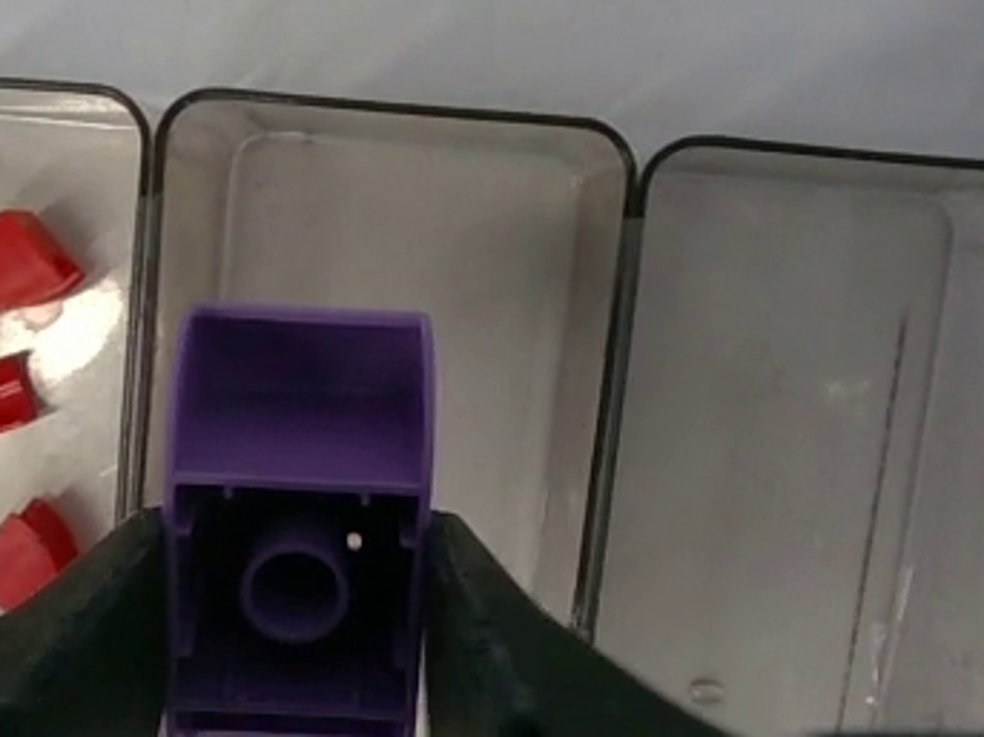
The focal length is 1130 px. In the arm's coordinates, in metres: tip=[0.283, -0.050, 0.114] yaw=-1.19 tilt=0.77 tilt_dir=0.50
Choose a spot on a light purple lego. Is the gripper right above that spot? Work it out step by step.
Light purple lego: at (302, 405)
Spot straight below the gripper: (295, 538)
Error right in the image: about 0.001 m
Error up in the image: about 0.018 m
Image right, in the arm's axes = (cos(yaw), sin(yaw)) = (cos(-1.19), sin(-1.19)) = (0.372, -0.928)
Image up, in the arm's axes = (-sin(yaw), cos(yaw)) = (0.928, 0.372)
Move = error right * image right + error up * image up = 0.001 * (0.372, -0.928) + 0.018 * (0.928, 0.372) = (0.017, 0.006) m
Target = tip + move = (0.283, -0.050) + (0.017, 0.006) = (0.300, -0.044) m
Length of the move = sqrt(0.017^2 + 0.006^2) = 0.018 m
Lined up (within 0.02 m)? 0.018 < 0.02, so yes
